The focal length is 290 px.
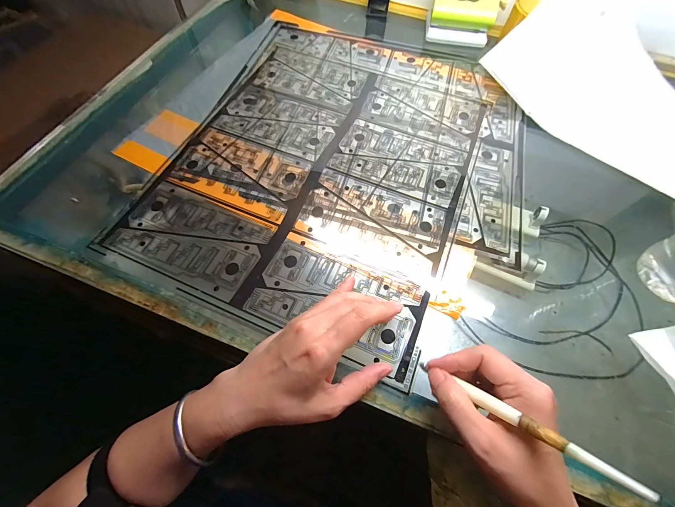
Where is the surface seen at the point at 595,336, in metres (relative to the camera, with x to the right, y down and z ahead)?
(0.395, 0.127, 0.449)

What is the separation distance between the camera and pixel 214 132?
1.261 feet

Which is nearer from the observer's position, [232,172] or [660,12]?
[232,172]

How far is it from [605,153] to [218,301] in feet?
1.70

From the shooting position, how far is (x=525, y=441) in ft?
0.62

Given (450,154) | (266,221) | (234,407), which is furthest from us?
(450,154)

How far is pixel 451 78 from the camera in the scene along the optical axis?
0.45 m

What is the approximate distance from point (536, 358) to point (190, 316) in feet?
1.55

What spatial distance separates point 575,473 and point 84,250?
0.63m

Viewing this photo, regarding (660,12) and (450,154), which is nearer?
(450,154)

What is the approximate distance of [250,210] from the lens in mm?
330

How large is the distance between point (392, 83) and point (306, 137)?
0.548 ft

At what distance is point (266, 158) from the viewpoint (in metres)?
0.36

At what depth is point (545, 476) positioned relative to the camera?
7.21 inches

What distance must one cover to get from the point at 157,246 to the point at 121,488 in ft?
0.68

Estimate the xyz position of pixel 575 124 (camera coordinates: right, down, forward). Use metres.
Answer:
(0.331, -0.180, 0.409)

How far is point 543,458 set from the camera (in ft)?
0.61

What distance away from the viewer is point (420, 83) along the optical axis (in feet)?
1.45

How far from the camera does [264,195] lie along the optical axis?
0.34 meters

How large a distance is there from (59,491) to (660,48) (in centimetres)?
94.9

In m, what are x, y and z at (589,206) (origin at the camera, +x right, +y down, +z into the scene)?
(0.444, -0.082, 0.518)

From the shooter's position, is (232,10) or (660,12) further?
(232,10)

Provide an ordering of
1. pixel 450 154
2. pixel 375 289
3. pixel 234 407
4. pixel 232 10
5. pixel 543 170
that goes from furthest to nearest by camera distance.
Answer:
1. pixel 232 10
2. pixel 543 170
3. pixel 450 154
4. pixel 375 289
5. pixel 234 407
